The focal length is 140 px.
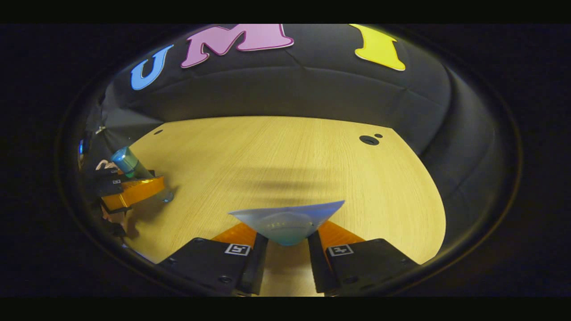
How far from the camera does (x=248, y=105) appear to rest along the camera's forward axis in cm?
41.6

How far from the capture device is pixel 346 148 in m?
0.277

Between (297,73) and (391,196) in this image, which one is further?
(297,73)

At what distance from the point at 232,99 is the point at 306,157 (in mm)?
377

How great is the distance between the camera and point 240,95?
0.372 meters

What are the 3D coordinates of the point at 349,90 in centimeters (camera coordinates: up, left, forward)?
(27.8, -19.4, 29.4)

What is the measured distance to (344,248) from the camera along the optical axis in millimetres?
71

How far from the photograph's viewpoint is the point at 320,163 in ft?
0.793

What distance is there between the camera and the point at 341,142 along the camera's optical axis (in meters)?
0.295

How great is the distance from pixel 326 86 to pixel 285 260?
45.6 cm

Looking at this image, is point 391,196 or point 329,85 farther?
point 329,85

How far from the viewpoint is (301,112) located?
0.419m

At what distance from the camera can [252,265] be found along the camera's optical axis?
0.061 meters

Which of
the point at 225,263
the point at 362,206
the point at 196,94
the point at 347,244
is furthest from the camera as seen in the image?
the point at 196,94

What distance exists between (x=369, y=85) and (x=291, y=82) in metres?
0.246

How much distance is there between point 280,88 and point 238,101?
166mm

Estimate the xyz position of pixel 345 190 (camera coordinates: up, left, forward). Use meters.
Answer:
(-0.033, -0.093, 0.194)

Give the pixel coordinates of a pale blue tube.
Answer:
(287, 219)
